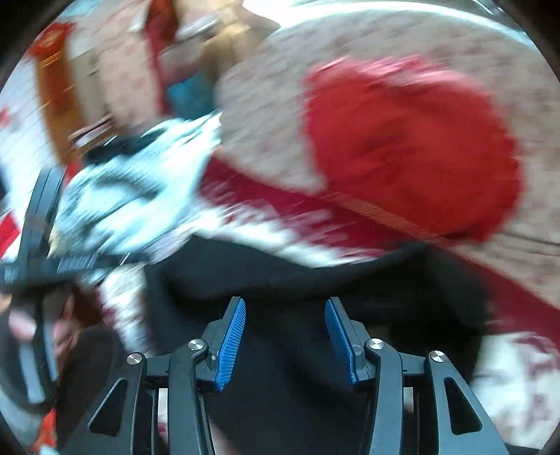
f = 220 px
depth at point (342,103) (millimeters)	287
line length point (342,103) to point (458,241) (millimeters)	304
point (190,242) z-depth (millimeters)	289
